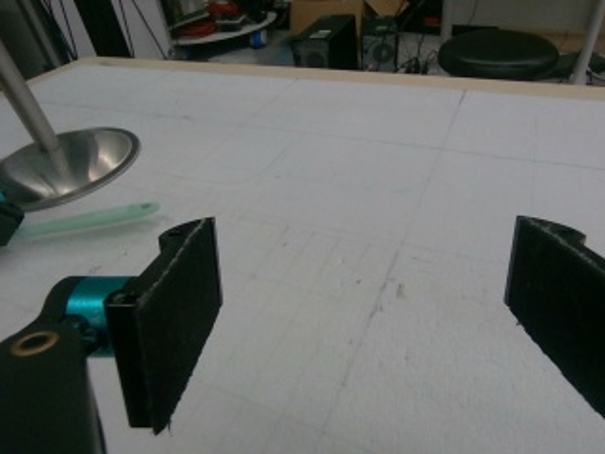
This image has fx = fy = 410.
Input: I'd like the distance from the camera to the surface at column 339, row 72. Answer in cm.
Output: About 51.1 centimeters.
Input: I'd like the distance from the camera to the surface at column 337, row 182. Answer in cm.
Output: Approximately 32.4 centimeters.
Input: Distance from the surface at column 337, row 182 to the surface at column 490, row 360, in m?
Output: Around 0.176 meters.
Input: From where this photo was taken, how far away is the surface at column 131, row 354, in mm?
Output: I'd estimate 67 millimeters.
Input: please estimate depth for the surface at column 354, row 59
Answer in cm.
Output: Somewhere near 191.0 centimeters.
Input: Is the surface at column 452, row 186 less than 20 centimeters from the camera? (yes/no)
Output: No
